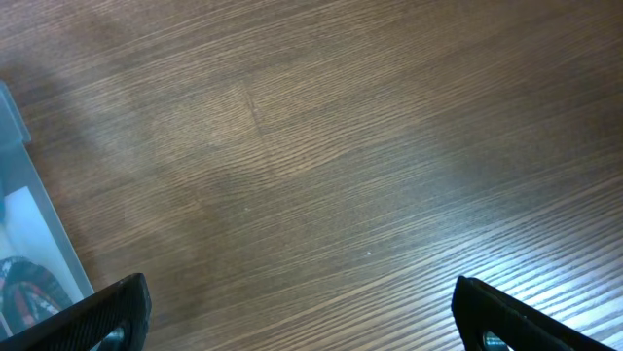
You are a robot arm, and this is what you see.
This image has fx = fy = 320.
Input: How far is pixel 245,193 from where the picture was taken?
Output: 29.3 cm
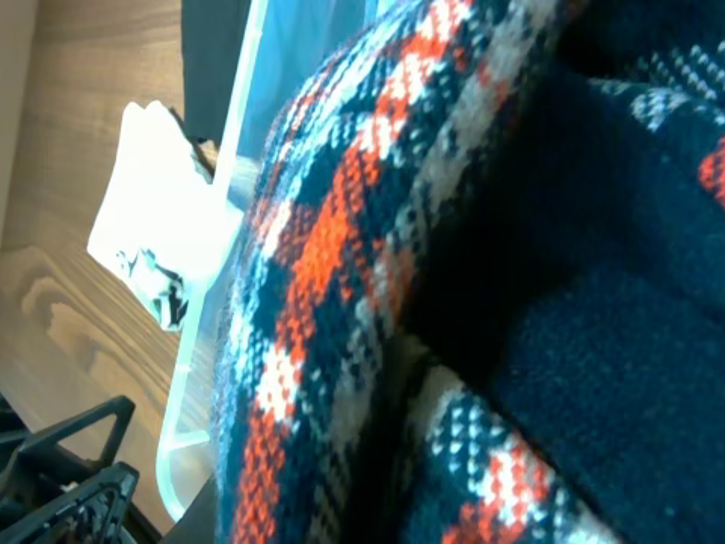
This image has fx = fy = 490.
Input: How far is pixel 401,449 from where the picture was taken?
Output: 5.8 cm
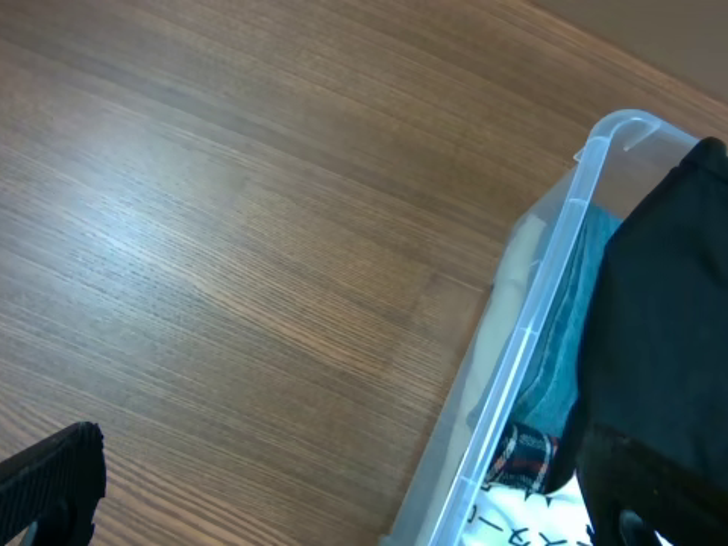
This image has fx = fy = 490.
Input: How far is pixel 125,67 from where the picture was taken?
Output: 39.4 cm
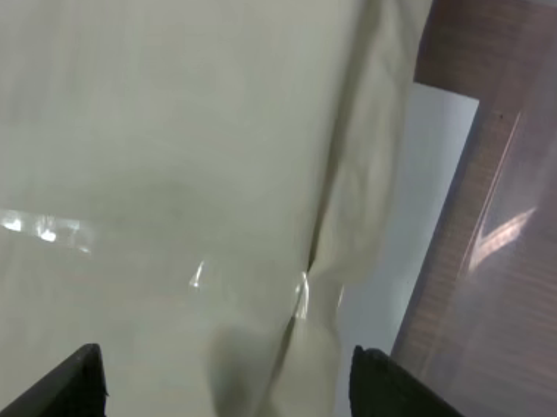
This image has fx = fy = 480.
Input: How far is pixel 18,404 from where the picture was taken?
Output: 6.6 cm
